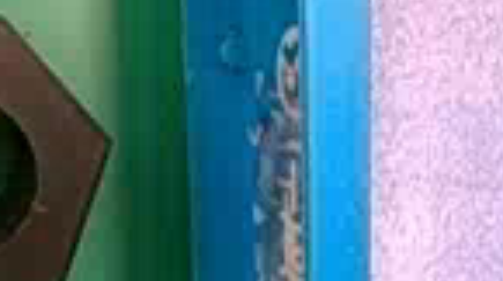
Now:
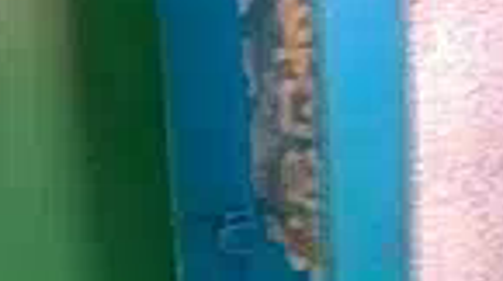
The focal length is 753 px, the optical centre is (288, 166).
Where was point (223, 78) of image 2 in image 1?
[239, 266]
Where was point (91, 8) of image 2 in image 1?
[142, 208]
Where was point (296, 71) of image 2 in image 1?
out of view
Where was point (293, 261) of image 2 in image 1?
out of view
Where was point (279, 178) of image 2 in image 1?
out of view
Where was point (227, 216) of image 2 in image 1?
out of view
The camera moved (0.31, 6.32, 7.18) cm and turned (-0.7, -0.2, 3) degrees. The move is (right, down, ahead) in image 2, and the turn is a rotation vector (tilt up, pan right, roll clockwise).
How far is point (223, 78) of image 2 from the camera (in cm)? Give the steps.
Match in image 1: (239, 266)
Lens distortion: small
With the camera's turn undone = (239, 266) rotated by (0.7, 0.2, -3) degrees = (247, 259)
Shift in y = 259 - 78 = 181 px
Pixels from centre = 259 - 166 = 93 px
Depth = (focal length * move down - pixels from centre * move ahead) / shift = (753 * 6.32 - 93 * 7.18) / 181 = (4758.96 - 667.74) / 181 = 4091.22 / 181 = 22.6 cm
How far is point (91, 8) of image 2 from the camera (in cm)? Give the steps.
Match in image 1: (142, 208)
Lens distortion: small
With the camera's turn undone = (142, 208) rotated by (0.7, 0.2, -3) degrees = (147, 206)
Shift in y = 206 - 8 = 198 px
Pixels from centre = 206 - 166 = 40 px
Depth = (focal length * move down - pixels from centre * move ahead) / shift = (753 * 6.32 - 40 * 7.18) / 198 = (4758.96 - 287.2) / 198 = 4471.76 / 198 = 22.6 cm
